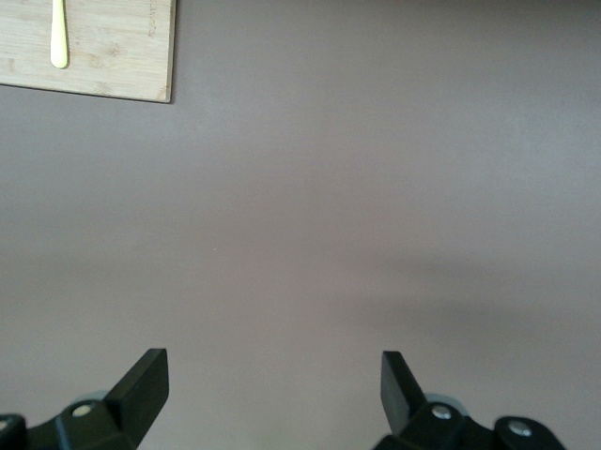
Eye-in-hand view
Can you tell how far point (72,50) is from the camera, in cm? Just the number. 53.3
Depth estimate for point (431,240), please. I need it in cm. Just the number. 57.2
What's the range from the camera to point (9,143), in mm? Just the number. 572
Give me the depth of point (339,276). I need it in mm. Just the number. 588
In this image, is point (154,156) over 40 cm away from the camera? Yes.
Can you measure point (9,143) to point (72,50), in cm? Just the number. 18.5
